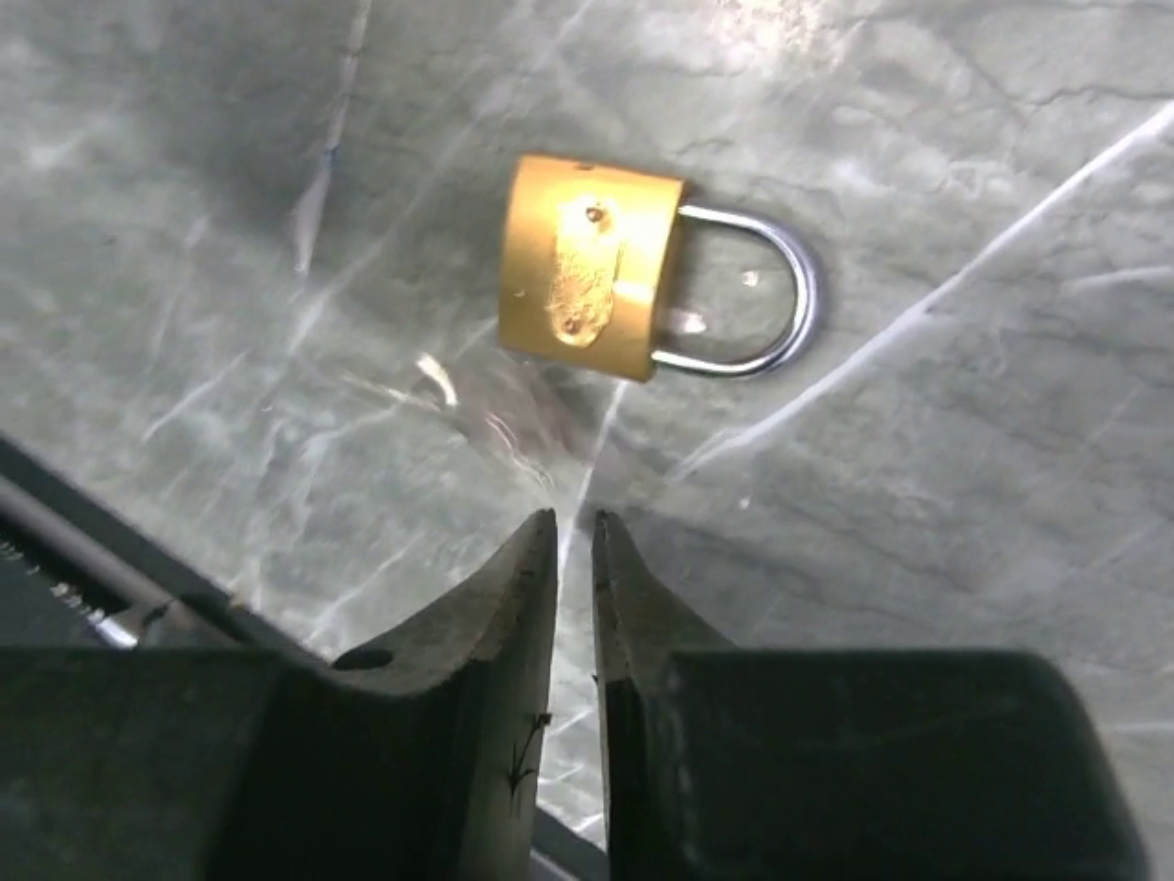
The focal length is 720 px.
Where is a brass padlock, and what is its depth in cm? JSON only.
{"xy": [589, 228], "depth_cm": 12.6}
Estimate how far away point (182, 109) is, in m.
0.164
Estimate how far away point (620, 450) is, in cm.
15.1
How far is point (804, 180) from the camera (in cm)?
12.3
